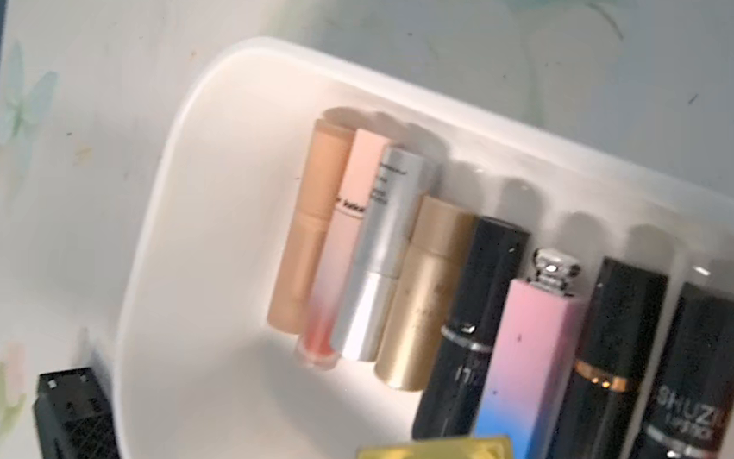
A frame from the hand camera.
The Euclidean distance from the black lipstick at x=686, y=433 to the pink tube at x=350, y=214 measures 136 millimetres.
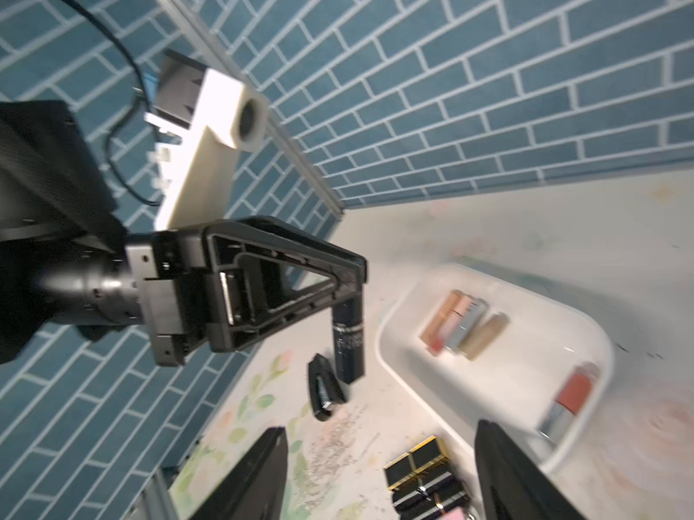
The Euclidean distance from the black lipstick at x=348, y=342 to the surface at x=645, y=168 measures 517 millimetres.
